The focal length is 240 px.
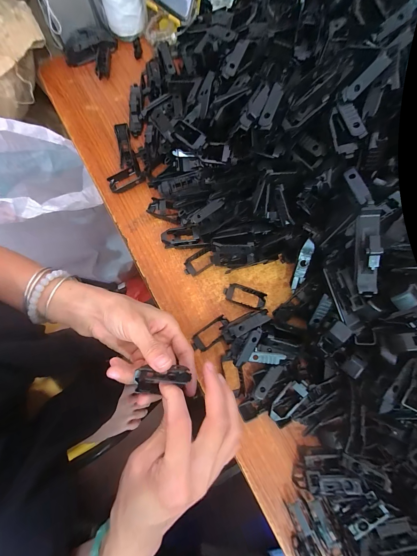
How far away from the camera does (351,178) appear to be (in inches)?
9.23

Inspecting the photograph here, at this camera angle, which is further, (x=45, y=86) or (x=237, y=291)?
(x=45, y=86)

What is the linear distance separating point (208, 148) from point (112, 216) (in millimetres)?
150

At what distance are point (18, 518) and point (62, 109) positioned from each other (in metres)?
0.446

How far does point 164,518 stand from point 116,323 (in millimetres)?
147

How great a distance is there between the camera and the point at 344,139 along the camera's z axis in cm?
22.7

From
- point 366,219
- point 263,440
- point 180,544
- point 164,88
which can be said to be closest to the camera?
point 366,219

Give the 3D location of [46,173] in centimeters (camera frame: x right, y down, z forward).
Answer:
(-36.1, -23.2, 53.6)

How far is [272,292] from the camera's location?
0.978ft

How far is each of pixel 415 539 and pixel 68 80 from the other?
664mm

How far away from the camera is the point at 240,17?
283 millimetres

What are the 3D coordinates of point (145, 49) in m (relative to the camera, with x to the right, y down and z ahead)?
(-0.099, -0.358, 0.379)

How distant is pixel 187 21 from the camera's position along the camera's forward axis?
0.342 m

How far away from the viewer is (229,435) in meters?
0.191

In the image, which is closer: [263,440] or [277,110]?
[277,110]

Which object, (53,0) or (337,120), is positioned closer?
(337,120)

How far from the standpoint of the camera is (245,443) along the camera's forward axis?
257mm

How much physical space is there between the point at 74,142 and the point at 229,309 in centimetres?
31.7

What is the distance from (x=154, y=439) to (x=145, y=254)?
20.0 centimetres

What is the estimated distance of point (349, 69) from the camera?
23.0 cm

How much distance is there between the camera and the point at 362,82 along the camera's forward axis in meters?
0.218

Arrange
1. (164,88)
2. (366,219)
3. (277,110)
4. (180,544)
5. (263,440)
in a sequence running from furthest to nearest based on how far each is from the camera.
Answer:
(180,544) > (164,88) > (263,440) > (277,110) > (366,219)

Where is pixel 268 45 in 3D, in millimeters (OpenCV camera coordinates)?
(62, -239, 247)
